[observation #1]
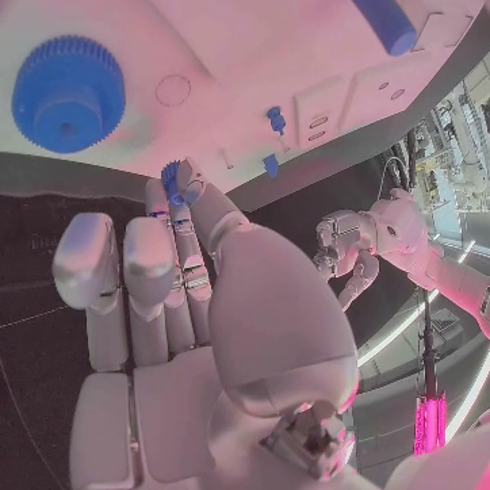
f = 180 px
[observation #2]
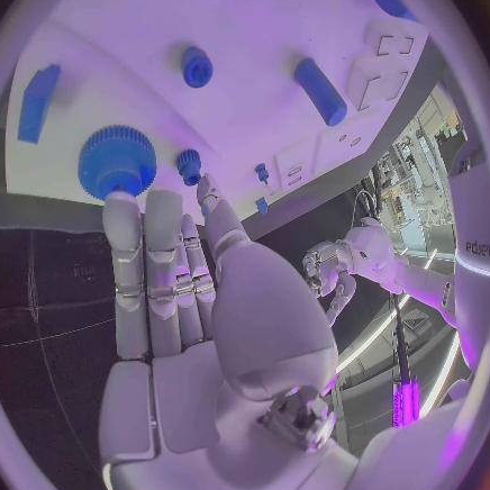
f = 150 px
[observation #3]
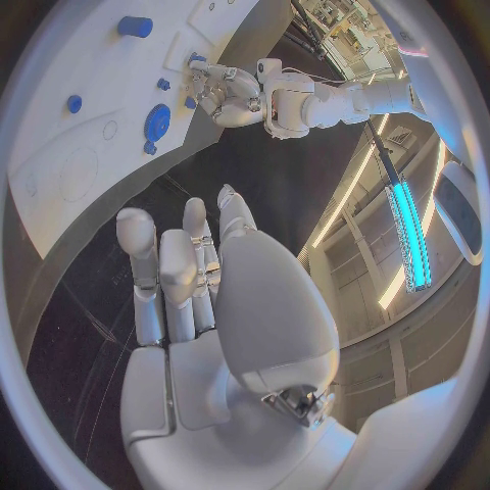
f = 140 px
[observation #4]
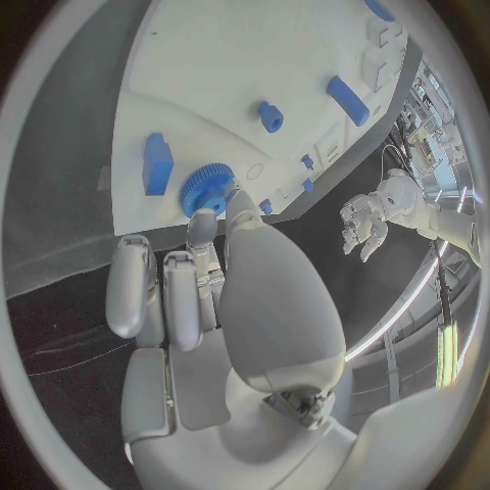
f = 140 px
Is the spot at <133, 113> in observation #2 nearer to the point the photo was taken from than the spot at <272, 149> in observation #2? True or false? true
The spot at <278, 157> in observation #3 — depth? 103.0 centimetres
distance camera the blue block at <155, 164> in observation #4 5.7 centimetres
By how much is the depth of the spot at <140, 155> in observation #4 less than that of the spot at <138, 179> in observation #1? 10.6 centimetres
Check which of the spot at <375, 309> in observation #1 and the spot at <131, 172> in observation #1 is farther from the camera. the spot at <375, 309> in observation #1
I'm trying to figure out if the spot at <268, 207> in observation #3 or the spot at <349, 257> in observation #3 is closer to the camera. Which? the spot at <268, 207> in observation #3
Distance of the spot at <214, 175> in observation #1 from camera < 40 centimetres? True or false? true
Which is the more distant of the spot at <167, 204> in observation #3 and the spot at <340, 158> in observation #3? the spot at <340, 158> in observation #3
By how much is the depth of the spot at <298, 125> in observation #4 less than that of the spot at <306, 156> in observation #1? 21.9 centimetres
